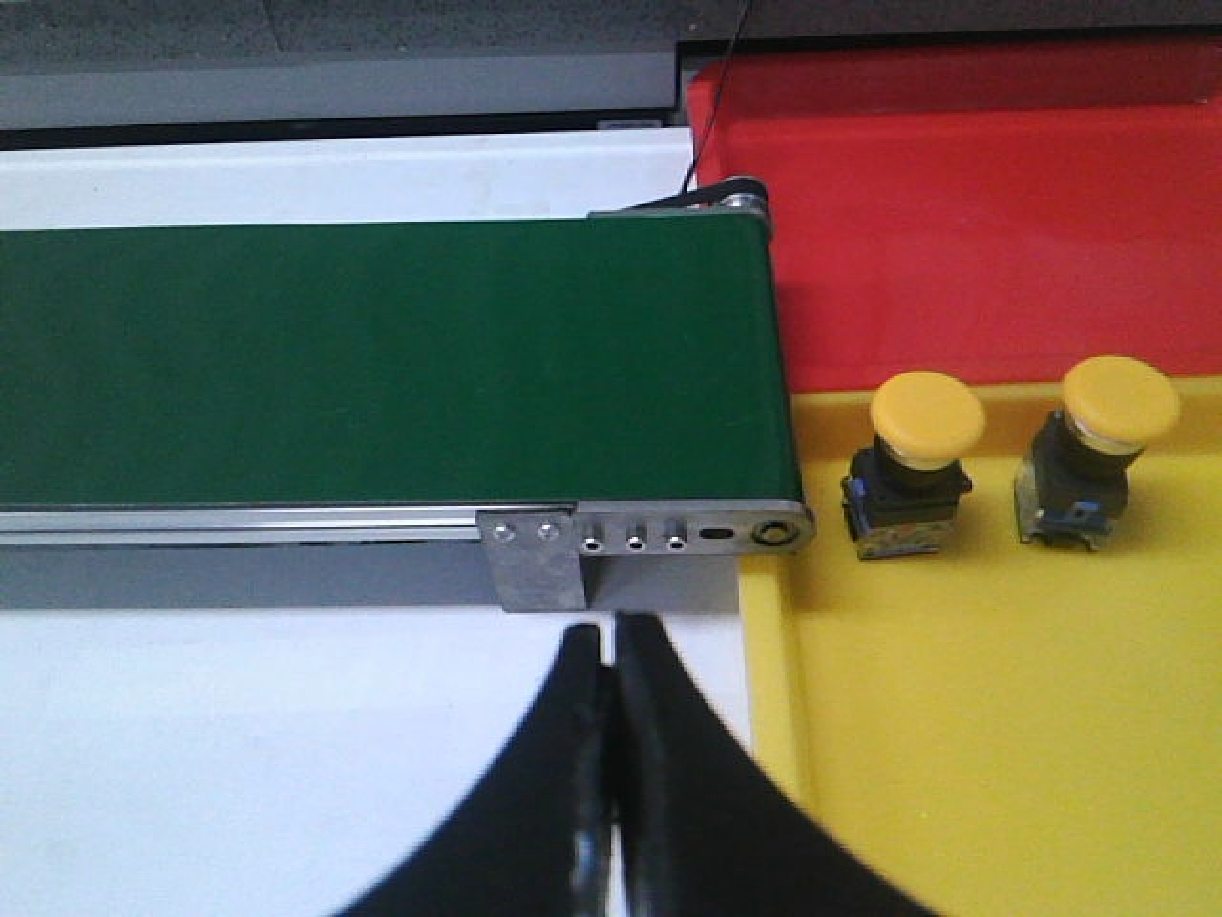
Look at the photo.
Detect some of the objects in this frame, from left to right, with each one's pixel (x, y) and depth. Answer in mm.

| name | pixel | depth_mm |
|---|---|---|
| green conveyor belt | [611, 358] | 354 |
| yellow push button | [928, 419] | 320 |
| yellow bin | [997, 725] | 331 |
| yellow push button | [1116, 402] | 323 |

